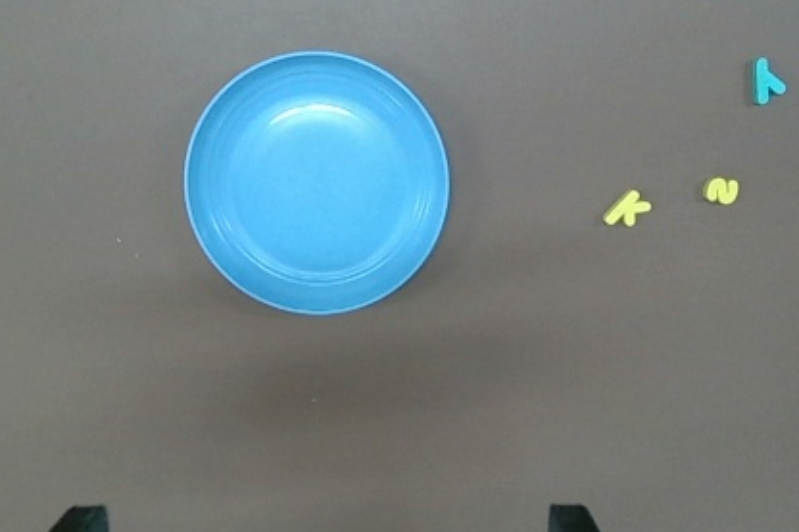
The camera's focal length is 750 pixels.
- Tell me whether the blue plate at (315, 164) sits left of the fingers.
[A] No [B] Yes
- [B]
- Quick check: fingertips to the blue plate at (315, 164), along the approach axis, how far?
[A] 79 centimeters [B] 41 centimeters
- [B]
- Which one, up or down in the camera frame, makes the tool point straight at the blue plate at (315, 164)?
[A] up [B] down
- [A]
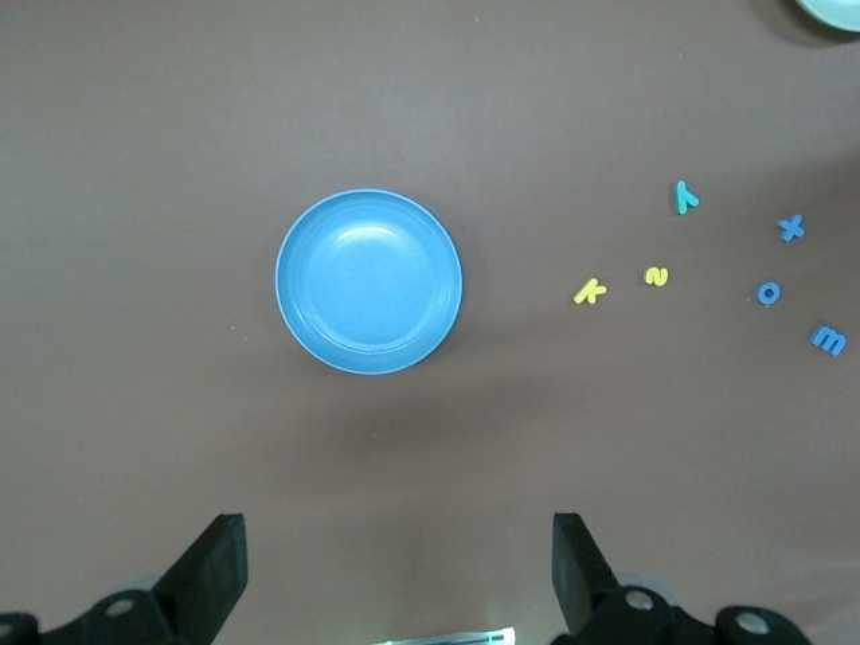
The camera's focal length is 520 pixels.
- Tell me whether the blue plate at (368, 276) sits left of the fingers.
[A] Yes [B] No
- [A]
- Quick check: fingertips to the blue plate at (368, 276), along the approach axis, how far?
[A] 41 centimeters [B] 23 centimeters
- [A]
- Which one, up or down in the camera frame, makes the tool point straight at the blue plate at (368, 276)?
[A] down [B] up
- [B]
